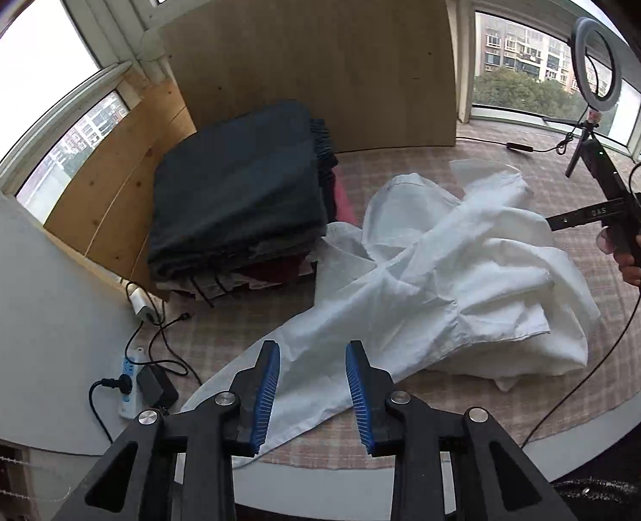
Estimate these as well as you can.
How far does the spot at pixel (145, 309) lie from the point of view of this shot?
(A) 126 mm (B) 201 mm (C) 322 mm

C

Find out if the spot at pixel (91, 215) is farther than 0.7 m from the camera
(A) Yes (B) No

B

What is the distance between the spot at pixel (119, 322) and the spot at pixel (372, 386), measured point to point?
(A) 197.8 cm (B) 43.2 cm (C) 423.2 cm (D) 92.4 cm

B

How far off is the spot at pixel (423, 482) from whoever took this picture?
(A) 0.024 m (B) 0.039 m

B

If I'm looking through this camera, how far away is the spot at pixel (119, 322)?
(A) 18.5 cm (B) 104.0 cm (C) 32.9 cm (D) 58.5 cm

C

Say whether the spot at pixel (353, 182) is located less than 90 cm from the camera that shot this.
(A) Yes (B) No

A

